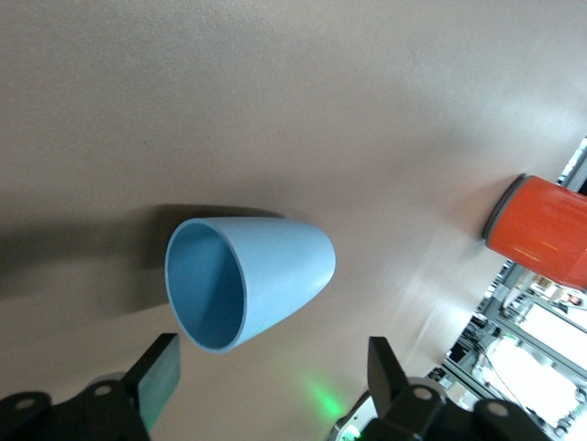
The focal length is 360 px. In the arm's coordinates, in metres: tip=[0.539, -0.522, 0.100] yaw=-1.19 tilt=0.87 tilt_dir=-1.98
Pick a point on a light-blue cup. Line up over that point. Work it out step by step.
Light-blue cup: pixel (268, 270)
Going straight down, the gripper lands at: (247, 329)
Offset right in the picture ≈ 0.020 m
Offset up in the picture ≈ 0.021 m
Picture right, in the arm's axes = (cos(yaw), sin(yaw)) = (cos(-1.19), sin(-1.19)) = (0.372, -0.928)
Picture up, in the arm's axes = (-sin(yaw), cos(yaw)) = (0.928, 0.372)
Move = offset right * picture right + offset up * picture up = 0.020 * (0.372, -0.928) + 0.021 * (0.928, 0.372) = (0.027, -0.011) m
Goal = tip + move = (0.539, -0.522) + (0.027, -0.011) = (0.566, -0.533) m
Distance to move = sqrt(0.027^2 + (-0.011)^2) = 0.029 m
Lined up already (within 0.02 m)? 0.029 >= 0.02, so no
